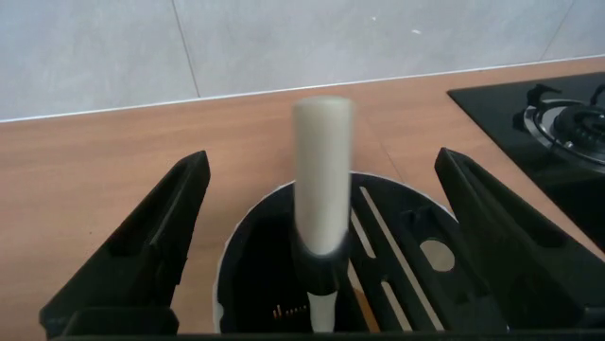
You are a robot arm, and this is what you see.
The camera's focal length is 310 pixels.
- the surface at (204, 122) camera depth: 0.55 m.
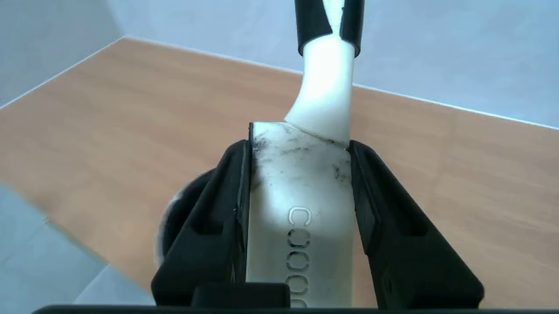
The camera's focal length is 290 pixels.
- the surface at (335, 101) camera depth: 0.13 m.
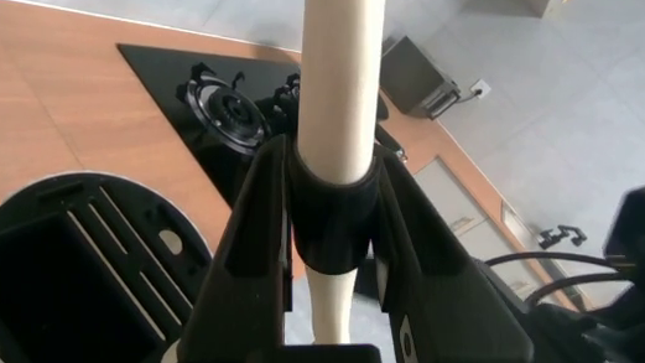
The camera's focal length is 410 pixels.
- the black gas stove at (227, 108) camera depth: 0.72 m.
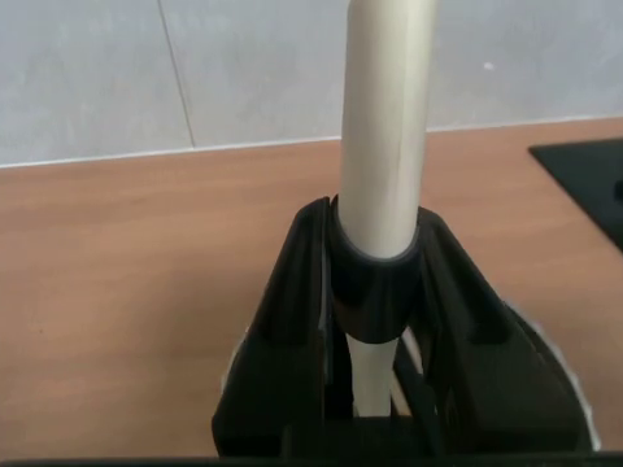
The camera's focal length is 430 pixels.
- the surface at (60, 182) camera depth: 0.56 m.
